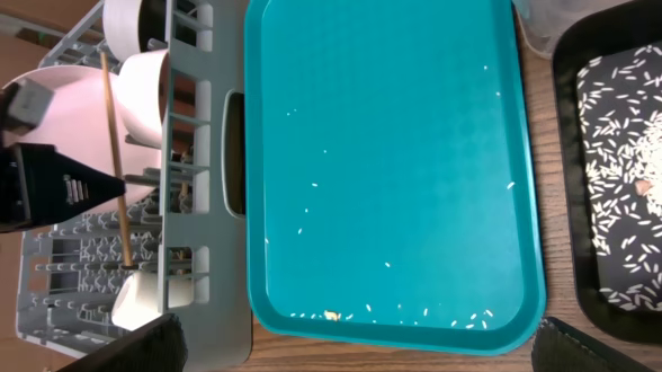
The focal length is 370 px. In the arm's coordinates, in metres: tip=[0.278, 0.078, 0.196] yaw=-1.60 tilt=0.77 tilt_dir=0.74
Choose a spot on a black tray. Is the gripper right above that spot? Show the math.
Black tray: at (614, 286)
Spot straight below the gripper: (514, 274)
Error right in the image ≈ 0.059 m
Error up in the image ≈ -0.004 m
Image right, in the arm's axes = (cos(yaw), sin(yaw)) = (cos(-1.60), sin(-1.60)) = (-0.029, -1.000)
Image up, in the arm's axes = (-sin(yaw), cos(yaw)) = (1.000, -0.029)
Move = error right × image right + error up × image up = 0.059 × (-0.029, -1.000) + (-0.004) × (1.000, -0.029) = (-0.006, -0.059) m
Target = tip + move = (0.278, 0.078) + (-0.006, -0.059) = (0.272, 0.019) m
Distance to move = √((-0.006)² + (-0.059)²) = 0.059 m
Lined up (within 0.02 m)? 0.059 ≥ 0.02, so no
